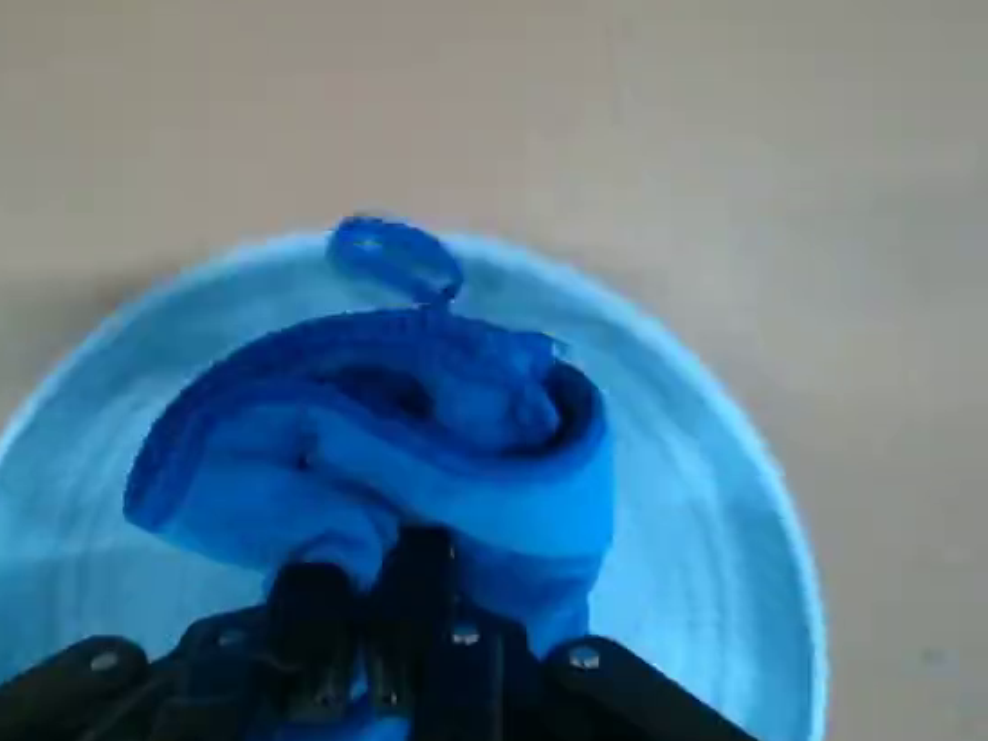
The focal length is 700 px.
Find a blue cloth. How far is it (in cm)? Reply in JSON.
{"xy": [348, 426], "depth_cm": 13.9}
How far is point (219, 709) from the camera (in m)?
0.08
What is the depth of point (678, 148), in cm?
17.5
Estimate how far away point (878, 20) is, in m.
0.17
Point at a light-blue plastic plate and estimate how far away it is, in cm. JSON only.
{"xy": [705, 588], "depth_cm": 16.7}
